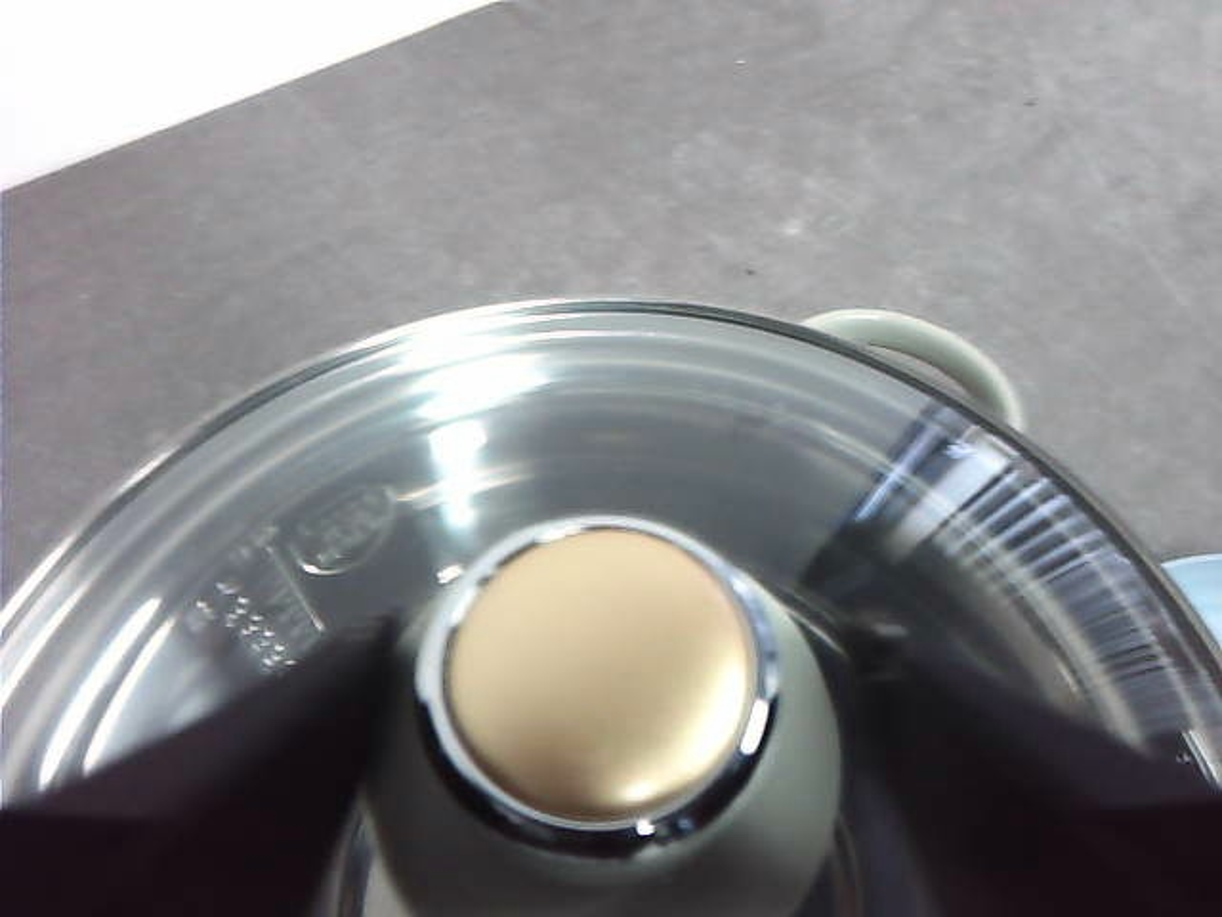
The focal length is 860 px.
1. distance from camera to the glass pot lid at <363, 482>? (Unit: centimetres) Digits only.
20.0
